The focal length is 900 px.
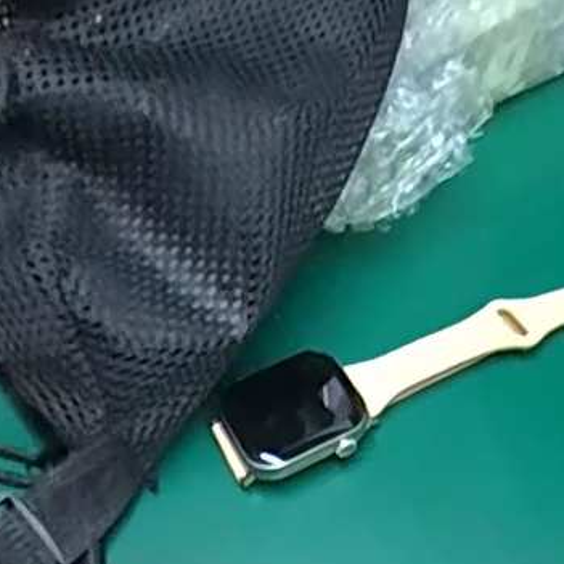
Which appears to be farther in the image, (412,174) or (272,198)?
(412,174)

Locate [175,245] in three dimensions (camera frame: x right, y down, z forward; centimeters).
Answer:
(-3.0, -1.1, 26.1)

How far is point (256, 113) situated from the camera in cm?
27.1

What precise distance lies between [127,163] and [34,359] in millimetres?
59

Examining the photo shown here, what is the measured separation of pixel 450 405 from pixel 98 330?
113mm

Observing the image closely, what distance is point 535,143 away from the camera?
0.365 metres

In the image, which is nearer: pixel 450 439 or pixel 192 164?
pixel 192 164

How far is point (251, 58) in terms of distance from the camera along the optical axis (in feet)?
0.920

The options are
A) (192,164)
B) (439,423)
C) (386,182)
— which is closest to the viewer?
(192,164)

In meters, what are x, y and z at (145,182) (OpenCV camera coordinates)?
(-0.038, -0.028, 0.255)

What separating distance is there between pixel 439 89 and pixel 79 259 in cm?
15.4

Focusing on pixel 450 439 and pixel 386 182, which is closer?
pixel 450 439

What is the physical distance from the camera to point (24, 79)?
0.238m

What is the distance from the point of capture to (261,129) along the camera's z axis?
0.270m

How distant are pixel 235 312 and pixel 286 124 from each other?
2.40 inches

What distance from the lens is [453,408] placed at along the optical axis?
28.2 cm

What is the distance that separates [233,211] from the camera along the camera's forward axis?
260mm

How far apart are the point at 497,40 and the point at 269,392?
0.571 ft

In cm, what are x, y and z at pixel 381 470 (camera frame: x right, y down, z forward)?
(3.1, 5.7, 27.5)

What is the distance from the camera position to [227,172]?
0.260 metres

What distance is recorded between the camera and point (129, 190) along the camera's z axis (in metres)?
0.256

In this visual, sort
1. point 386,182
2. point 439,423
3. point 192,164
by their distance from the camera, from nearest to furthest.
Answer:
point 192,164 → point 439,423 → point 386,182
